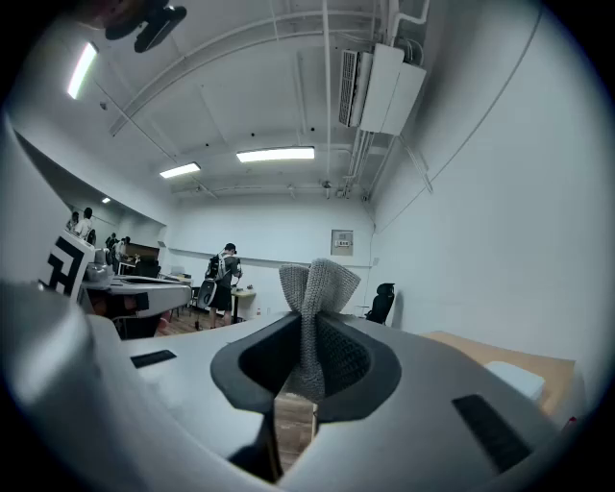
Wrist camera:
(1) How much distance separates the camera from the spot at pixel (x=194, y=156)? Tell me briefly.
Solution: Depth: 2.47 m.
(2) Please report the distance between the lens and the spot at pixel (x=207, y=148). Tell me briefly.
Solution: 2.34 m from the camera.
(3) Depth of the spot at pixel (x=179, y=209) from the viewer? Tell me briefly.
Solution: Somewhere near 3.76 m.
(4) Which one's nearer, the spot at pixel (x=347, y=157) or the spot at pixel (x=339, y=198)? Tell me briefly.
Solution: The spot at pixel (x=347, y=157) sits closer.
